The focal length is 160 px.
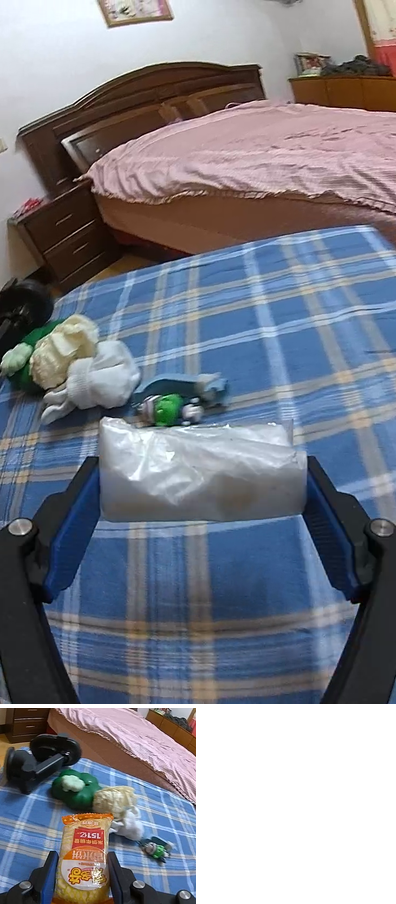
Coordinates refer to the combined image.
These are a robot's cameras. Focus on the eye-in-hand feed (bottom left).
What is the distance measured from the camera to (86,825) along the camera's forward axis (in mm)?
131

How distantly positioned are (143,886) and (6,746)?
1.697 meters

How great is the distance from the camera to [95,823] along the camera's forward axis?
0.134 m

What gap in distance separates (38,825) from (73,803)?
0.067 meters

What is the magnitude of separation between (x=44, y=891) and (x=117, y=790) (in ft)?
0.632

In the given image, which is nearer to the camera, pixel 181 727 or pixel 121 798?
pixel 121 798

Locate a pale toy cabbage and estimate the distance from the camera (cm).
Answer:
(111, 797), 22.8 cm

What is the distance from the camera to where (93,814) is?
0.142 m

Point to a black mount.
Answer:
(40,759)

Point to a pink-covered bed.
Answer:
(149, 744)

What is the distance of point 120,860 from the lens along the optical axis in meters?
0.219

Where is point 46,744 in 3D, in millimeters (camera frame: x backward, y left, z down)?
(-292, 104, -129)

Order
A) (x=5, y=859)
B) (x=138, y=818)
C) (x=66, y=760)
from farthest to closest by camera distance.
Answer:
1. (x=66, y=760)
2. (x=138, y=818)
3. (x=5, y=859)

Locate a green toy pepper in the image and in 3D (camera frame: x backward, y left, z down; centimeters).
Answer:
(76, 790), at (-24.2, 3.4, -2.5)

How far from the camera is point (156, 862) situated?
24.1 centimetres

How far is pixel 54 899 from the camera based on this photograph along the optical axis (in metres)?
0.087

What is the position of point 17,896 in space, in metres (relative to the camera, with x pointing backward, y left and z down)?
(-0.060, 0.039, 0.044)

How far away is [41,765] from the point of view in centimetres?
24.5

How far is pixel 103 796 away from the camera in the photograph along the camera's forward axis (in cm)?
23.0

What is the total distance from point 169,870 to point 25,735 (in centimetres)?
171.2

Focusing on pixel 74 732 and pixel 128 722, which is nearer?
pixel 74 732
